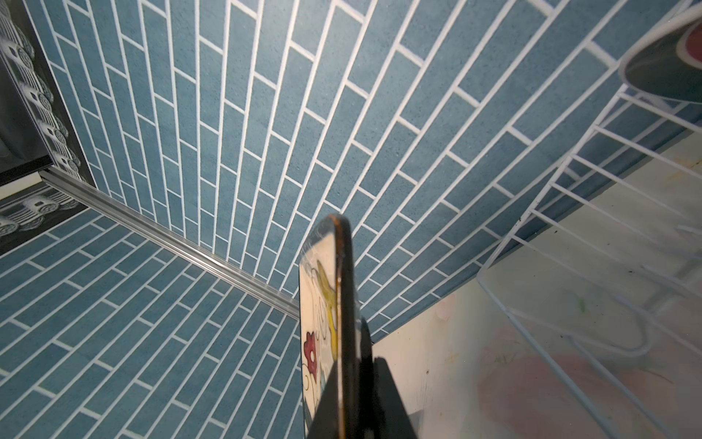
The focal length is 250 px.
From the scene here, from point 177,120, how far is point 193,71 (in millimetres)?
108

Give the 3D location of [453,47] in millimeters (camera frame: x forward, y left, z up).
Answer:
(277, -109, 192)

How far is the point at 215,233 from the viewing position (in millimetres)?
632

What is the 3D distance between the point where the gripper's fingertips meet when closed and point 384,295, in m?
0.51

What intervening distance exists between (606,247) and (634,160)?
0.11 meters

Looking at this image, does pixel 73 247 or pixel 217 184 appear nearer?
pixel 217 184

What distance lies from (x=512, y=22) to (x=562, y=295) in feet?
0.92

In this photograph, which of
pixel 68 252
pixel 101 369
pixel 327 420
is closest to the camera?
pixel 327 420

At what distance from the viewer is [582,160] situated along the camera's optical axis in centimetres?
31.2

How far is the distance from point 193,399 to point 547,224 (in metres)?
0.73

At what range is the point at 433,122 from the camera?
1.084 ft

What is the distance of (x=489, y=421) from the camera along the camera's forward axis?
287 mm

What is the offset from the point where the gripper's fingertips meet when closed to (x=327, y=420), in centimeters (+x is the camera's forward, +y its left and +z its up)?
(-3.0, 0.7, 0.4)

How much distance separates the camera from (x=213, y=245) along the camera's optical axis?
66.7 cm

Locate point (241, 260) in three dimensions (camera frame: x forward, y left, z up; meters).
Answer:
(0.674, 0.314, -0.078)

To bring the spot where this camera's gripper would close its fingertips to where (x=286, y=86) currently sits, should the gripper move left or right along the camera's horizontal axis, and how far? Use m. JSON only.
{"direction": "left", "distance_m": 0.100}

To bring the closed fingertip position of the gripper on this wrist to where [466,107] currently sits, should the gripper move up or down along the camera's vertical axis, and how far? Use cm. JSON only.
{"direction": "up", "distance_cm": 19.3}

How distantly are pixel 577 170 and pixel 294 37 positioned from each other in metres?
0.40

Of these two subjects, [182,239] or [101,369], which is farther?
[182,239]

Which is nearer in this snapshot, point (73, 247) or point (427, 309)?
point (427, 309)

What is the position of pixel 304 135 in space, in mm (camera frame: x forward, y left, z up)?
(394, 83, 140)

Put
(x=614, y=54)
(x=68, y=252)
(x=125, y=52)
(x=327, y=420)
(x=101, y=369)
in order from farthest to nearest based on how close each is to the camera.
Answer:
(x=68, y=252), (x=101, y=369), (x=125, y=52), (x=614, y=54), (x=327, y=420)

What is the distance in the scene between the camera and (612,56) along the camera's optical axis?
0.25 meters

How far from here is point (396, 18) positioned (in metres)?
0.28

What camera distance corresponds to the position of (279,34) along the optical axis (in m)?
0.32

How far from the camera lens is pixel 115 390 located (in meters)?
0.48

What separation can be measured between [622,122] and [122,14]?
66.2 cm
